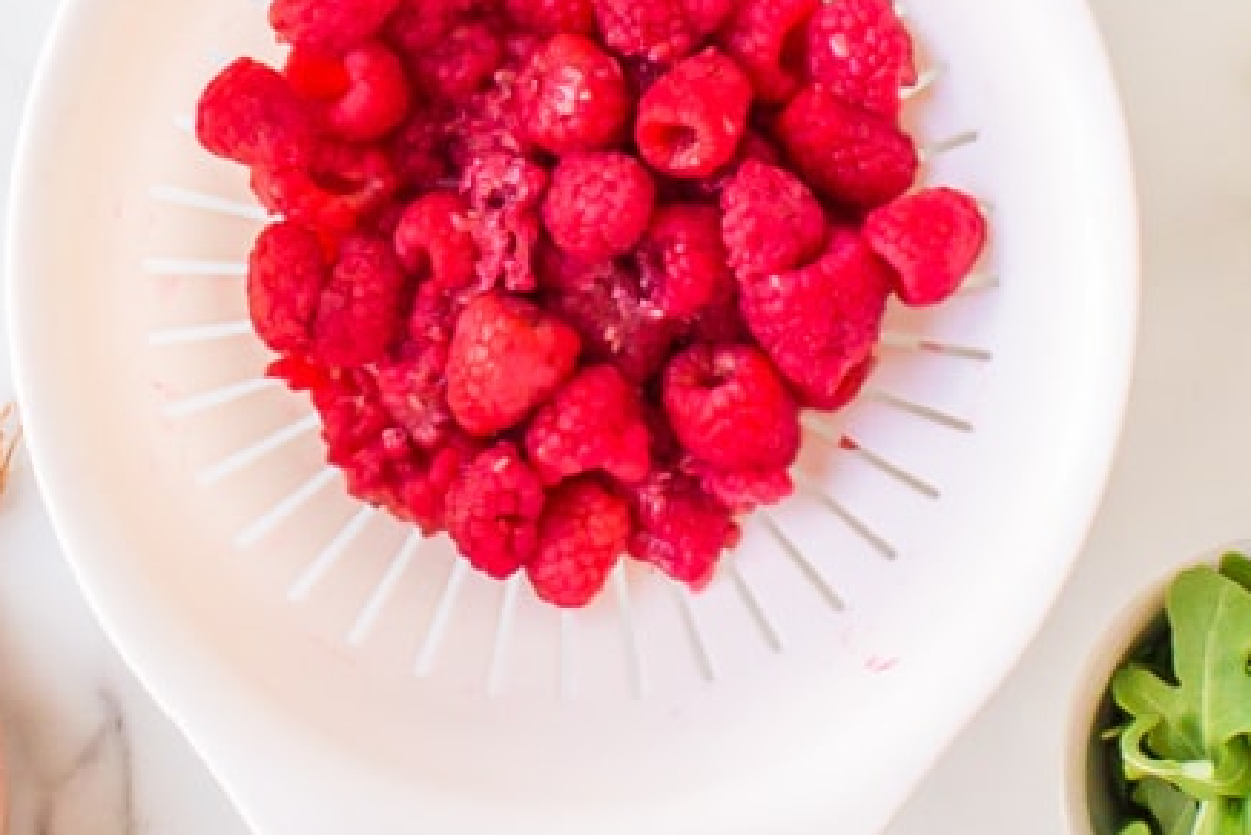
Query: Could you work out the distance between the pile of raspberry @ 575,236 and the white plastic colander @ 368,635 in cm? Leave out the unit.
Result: 9.5
